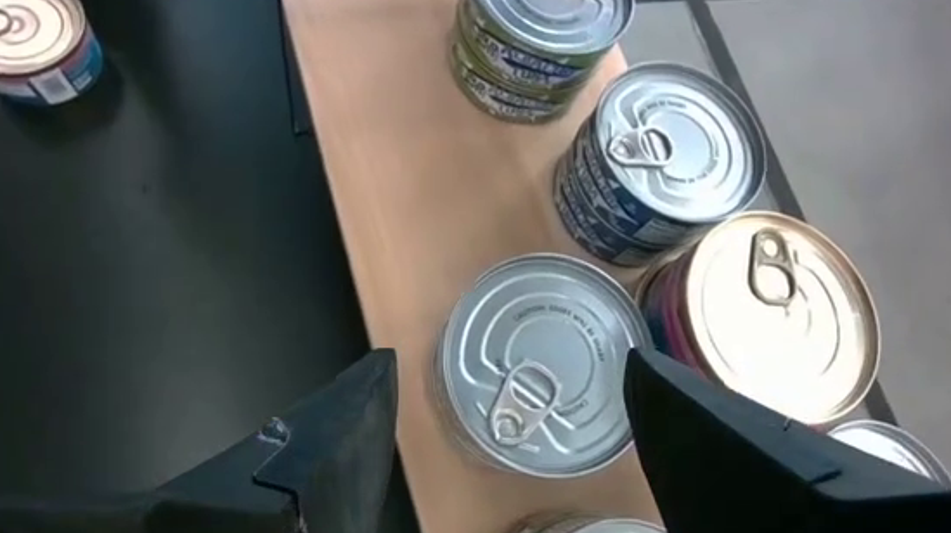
(1) Suppose someone mistakenly exchanged the positions of the silver-lidded can seen at <877, 438> and the lid seen at <546, 322>. Would the lid seen at <546, 322> end up on the right or left of the silver-lidded can seen at <877, 438> from this camera's view?
Solution: Right.
(2) Is pulling the lid seen at <546, 322> to the right in the photo a way to move it away from the silver-lidded can seen at <877, 438>?
Solution: No.
(3) If the photo were flipped vertically, which side would the teal-banded tin seen at <666, 158> be on, right or left?
Solution: Right.
(4) Taking the top-left corner as the origin, which would have the maximum y pixel coordinate, the lid seen at <546, 322> or the silver-lidded can seen at <877, 438>?
Solution: The silver-lidded can.
(5) Rotating the picture 90 degrees counterclockwise, which would sit farther left, the silver-lidded can seen at <877, 438> or the lid seen at <546, 322>?
Solution: The lid.
(6) To tow the teal-banded tin seen at <666, 158> further from the centre of the photo, which side of it should the rope be tied to, right or left?
Solution: Right.
